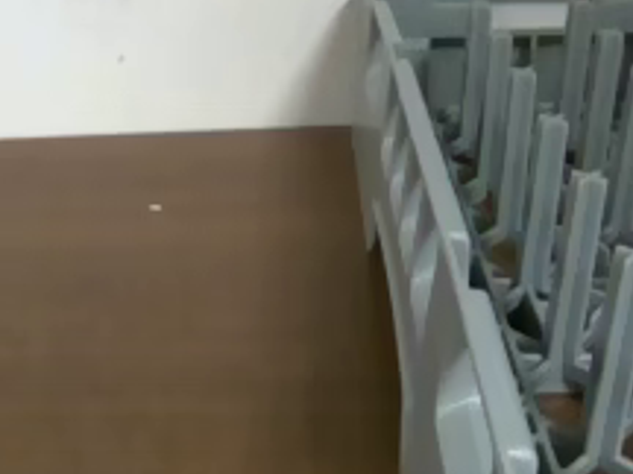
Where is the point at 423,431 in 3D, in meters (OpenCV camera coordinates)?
(0.032, 0.060, 0.297)

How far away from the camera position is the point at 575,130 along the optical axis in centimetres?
57.7

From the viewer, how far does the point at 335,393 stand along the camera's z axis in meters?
0.382

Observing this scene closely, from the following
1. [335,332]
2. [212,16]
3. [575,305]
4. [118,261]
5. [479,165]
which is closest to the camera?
[575,305]

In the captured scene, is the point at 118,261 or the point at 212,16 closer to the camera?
the point at 118,261

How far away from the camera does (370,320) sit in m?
0.428

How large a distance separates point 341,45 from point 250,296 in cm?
21.3

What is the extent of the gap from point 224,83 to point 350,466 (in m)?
0.318

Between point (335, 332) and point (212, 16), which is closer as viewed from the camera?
point (335, 332)

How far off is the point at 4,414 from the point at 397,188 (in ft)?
0.586

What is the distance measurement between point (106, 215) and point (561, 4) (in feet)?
0.952

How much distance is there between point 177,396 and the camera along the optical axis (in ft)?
1.245

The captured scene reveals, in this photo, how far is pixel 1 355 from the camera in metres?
0.402

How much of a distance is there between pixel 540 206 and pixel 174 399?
6.62 inches

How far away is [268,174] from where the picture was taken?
55.7cm

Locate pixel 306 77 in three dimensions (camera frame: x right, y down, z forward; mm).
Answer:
(-8, -100, 602)

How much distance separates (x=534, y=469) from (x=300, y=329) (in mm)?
224

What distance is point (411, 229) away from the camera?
13.13 inches

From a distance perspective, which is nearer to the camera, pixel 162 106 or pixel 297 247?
pixel 297 247

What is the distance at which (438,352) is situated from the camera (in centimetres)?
28.0

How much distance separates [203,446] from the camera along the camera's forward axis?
355 millimetres

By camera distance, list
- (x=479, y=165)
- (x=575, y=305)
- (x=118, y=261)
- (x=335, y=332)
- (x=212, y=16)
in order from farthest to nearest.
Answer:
(x=212, y=16) → (x=479, y=165) → (x=118, y=261) → (x=335, y=332) → (x=575, y=305)

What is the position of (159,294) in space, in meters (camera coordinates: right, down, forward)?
(-0.075, 0.027, 0.444)
